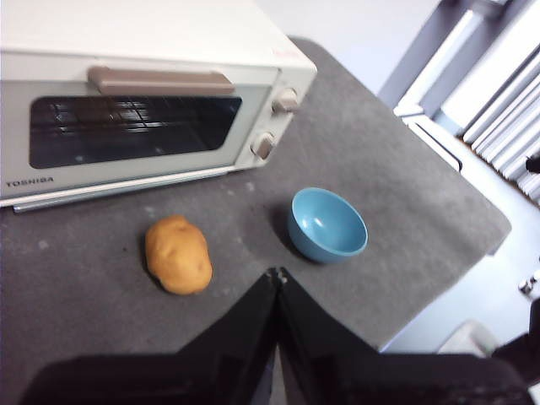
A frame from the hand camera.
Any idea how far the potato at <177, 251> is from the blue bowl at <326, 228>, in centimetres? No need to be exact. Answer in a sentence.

The real-world distance between the potato at <177, 251> and the blue bowl at <326, 228> is approximately 26 cm.

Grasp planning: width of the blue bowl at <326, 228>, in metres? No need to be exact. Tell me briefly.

Measured across, the blue bowl at <326, 228> comes to 0.11 m.

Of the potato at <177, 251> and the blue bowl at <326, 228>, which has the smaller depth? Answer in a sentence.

Comparing how far the potato at <177, 251> and the blue bowl at <326, 228> are from the camera, the nearer is the potato.

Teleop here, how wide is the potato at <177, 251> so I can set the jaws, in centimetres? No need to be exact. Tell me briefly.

In reality, the potato at <177, 251> is 6 cm wide.

